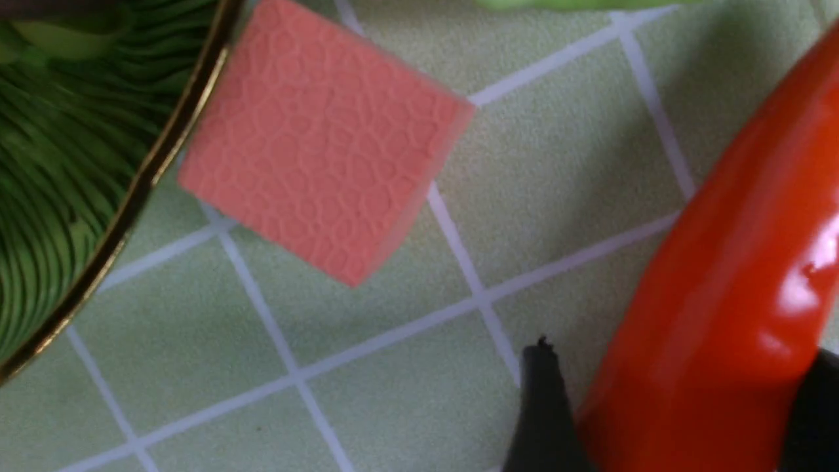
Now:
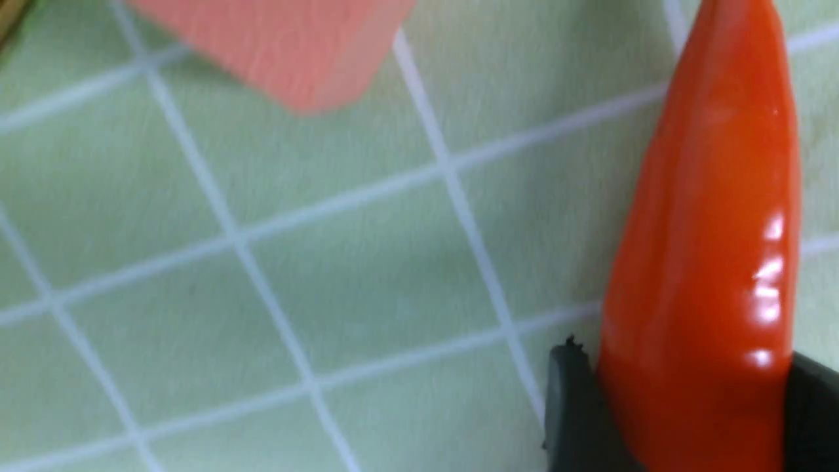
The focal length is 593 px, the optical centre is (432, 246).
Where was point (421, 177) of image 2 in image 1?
[460, 308]
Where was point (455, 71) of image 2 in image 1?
[483, 215]
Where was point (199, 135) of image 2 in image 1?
[264, 284]
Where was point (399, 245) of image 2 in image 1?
[445, 369]
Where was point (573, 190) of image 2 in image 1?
[600, 311]
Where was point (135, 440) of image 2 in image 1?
out of view
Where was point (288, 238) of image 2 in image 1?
[345, 369]
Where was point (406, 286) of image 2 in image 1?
[454, 407]
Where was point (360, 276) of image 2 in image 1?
[411, 400]
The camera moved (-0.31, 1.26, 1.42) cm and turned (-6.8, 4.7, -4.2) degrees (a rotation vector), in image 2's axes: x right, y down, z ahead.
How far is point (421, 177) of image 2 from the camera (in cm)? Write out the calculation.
Same point in image 1: (460, 308)
Lens distortion: small
Without the rotation = (460, 308) rotated by (6.8, -4.7, 4.2) degrees = (409, 238)
Parallax in y = 238 - 177 = 61 px
Pixels from centre = 238 - 246 = -8 px
Depth = (focal length · move down - pixels from centre · move ahead) / parallax = (593 · 1.26 - (-8) · 1.42) / 61 = (747.18 - (-11.36)) / 61 = 758.54 / 61 = 12.4 cm
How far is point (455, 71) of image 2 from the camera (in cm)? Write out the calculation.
Same point in image 1: (483, 215)
Lens distortion: small
Without the rotation = (483, 215) rotated by (6.8, -4.7, 4.2) degrees = (439, 146)
Parallax in y = 146 - 71 = 75 px
Pixels from centre = 146 - 246 = -100 px
Depth = (focal length · move down - pixels from centre · move ahead) / parallax = (593 · 1.26 - (-100) · 1.42) / 75 = (747.18 - (-142)) / 75 = 889.18 / 75 = 11.9 cm
